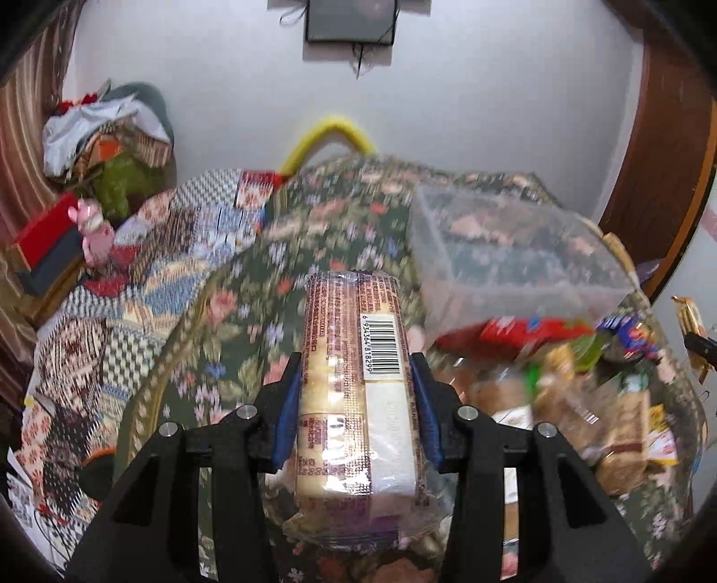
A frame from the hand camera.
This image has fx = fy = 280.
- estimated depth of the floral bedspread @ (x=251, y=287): 308mm
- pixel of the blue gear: not found
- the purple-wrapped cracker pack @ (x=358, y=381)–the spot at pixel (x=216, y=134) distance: 1513mm
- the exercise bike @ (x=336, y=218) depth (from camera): no exercise bike visible
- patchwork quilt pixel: (x=148, y=268)
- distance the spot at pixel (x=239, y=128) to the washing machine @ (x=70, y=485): no washing machine visible
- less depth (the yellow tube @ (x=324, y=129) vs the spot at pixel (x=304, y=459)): the spot at pixel (x=304, y=459)
